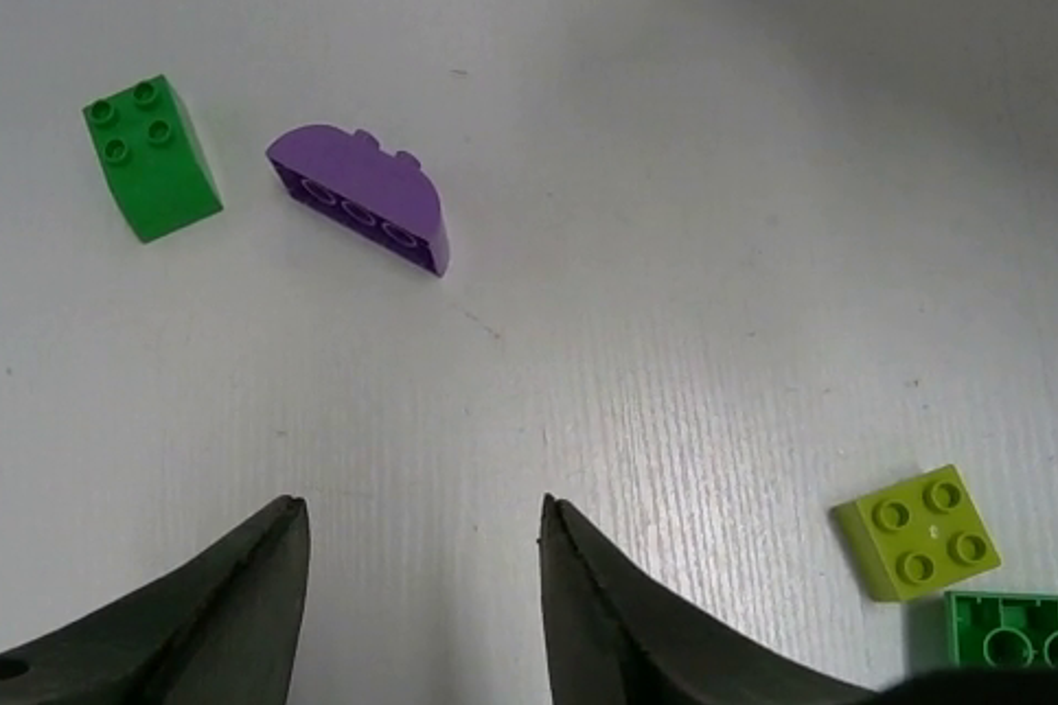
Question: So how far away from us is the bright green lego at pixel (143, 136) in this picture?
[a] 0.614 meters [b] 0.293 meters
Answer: b

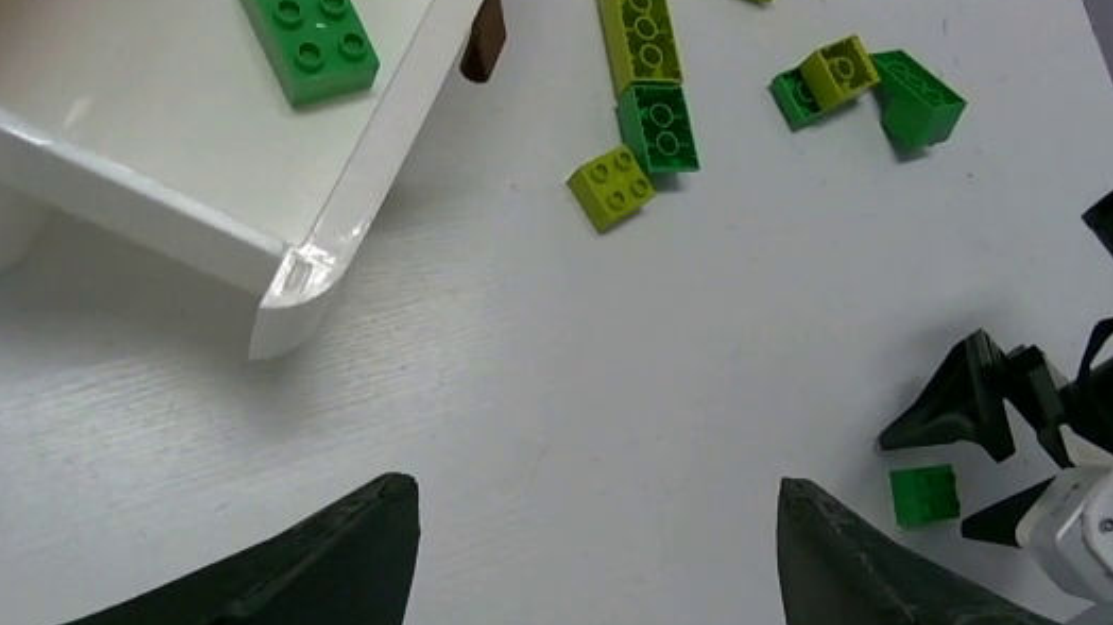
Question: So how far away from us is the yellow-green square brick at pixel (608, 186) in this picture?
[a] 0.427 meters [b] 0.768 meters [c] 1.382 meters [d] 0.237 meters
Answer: a

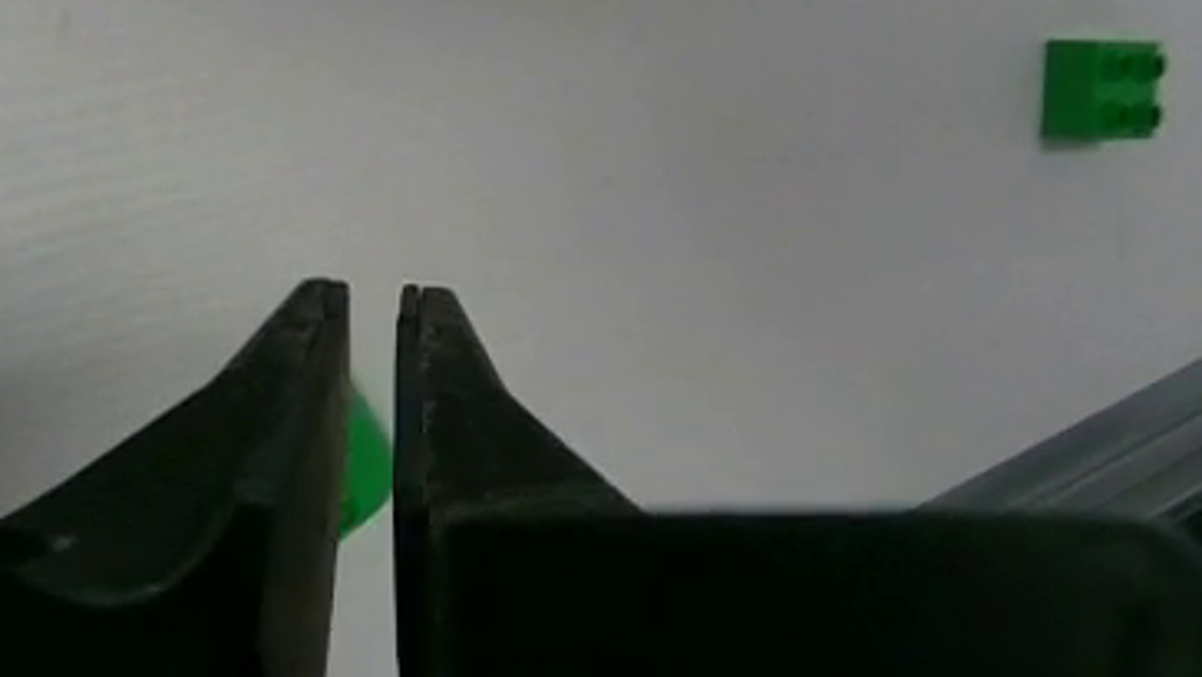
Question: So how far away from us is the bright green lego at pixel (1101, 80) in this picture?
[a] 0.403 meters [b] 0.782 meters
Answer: a

